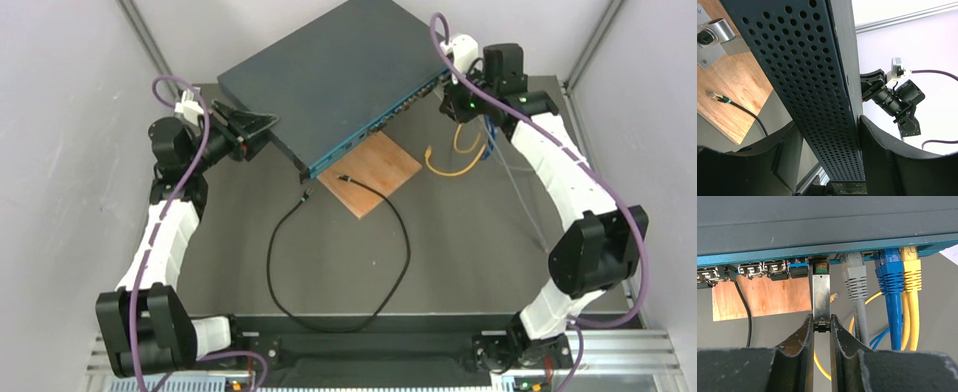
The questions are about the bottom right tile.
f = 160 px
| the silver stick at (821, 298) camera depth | 128 mm |
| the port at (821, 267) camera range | 125 mm |
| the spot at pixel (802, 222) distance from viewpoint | 93 mm |
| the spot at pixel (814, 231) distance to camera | 94 mm |
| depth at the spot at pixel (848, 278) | 110 mm |
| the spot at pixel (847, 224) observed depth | 97 mm |
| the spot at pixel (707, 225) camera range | 87 mm |
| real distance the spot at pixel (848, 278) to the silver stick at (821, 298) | 30 mm |
